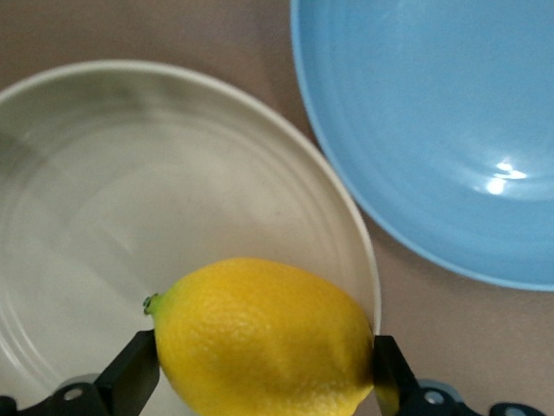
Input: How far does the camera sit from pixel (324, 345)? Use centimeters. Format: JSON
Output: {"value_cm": 12.8}
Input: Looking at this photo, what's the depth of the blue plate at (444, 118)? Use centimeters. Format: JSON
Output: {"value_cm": 14.7}
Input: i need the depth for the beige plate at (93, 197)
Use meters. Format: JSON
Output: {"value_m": 0.170}
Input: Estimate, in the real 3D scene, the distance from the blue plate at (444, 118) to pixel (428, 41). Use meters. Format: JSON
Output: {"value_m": 0.030}
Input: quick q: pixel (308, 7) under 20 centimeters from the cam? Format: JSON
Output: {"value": true}
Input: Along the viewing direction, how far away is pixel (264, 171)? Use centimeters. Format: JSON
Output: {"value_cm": 15.6}
